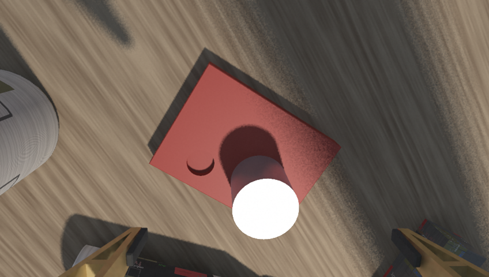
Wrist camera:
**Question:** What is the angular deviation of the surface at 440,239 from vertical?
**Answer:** approximately 0°

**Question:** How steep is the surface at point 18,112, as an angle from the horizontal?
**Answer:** approximately 90°

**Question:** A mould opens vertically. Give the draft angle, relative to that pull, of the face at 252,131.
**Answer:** approximately 90°

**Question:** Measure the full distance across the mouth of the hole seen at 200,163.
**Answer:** approximately 0.019 metres

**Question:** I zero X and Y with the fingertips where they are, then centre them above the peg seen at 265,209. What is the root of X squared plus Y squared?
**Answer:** approximately 0.027 metres

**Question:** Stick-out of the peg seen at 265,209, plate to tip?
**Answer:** approximately 0.041 metres

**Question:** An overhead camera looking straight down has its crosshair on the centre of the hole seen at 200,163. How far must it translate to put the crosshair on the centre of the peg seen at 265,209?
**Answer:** approximately 0.043 metres

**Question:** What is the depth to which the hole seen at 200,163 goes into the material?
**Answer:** approximately 0.005 metres

